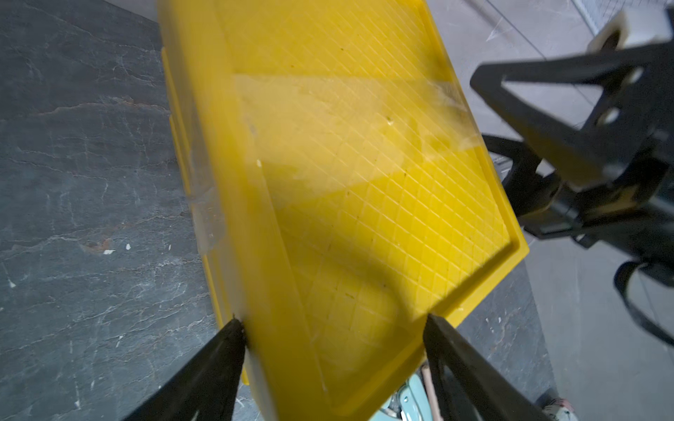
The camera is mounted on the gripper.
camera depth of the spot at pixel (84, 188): 225 mm
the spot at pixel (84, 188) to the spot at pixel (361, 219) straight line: 281 mm
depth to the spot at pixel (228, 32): 87 mm
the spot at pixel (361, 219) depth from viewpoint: 103 mm
